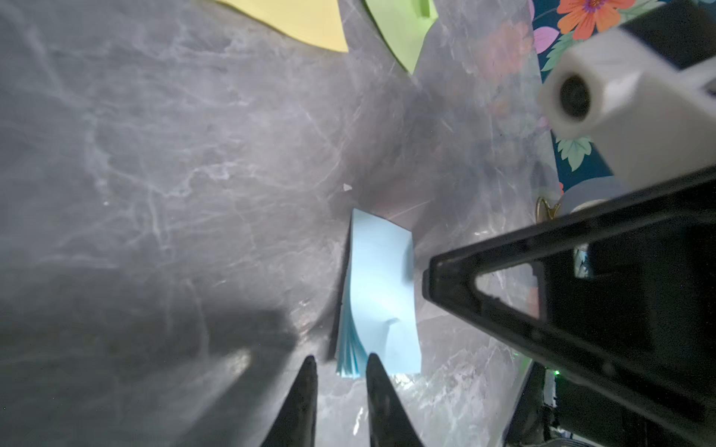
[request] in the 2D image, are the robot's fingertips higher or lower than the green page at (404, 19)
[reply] lower
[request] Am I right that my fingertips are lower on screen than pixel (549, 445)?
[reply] no
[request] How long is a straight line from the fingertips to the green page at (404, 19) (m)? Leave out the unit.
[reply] 0.205
